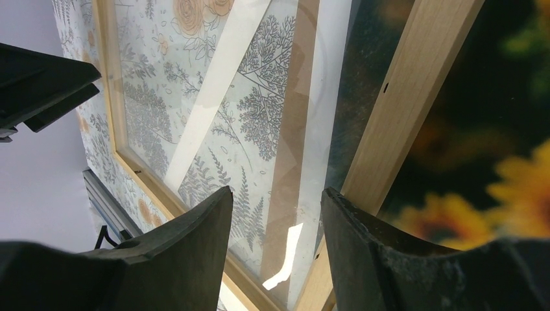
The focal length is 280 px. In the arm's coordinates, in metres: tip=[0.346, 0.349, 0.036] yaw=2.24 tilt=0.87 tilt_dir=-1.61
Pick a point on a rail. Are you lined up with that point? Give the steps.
Rail: pixel (402, 116)
Spot straight below the gripper: (309, 176)
Error right in the picture: about 0.054 m
Error up in the picture: about 0.045 m
Picture right, in the arm's axes = (cos(yaw), sin(yaw)) = (cos(2.24), sin(2.24)) = (-0.620, 0.784)
Picture up, in the arm's axes = (-sin(yaw), cos(yaw)) = (-0.784, -0.620)
Move = error right * picture right + error up * picture up = 0.054 * (-0.620, 0.784) + 0.045 * (-0.784, -0.620) = (-0.069, 0.014) m
New position = tip + move = (0.346, 0.349) + (-0.069, 0.014) = (0.277, 0.363) m
Length of the move = sqrt((-0.069)^2 + 0.014^2) = 0.070 m
Lined up (within 0.02 m)? 0.070 >= 0.02, so no
